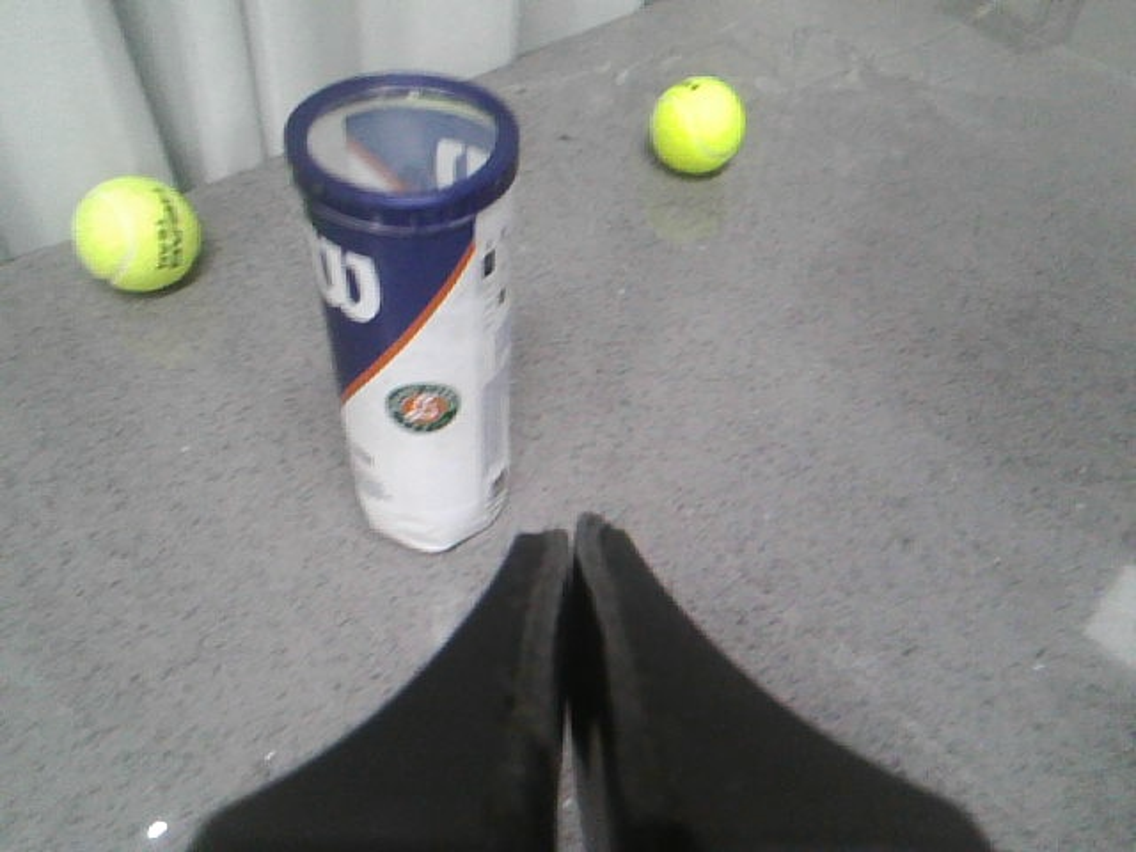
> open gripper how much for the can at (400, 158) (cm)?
6.7 cm
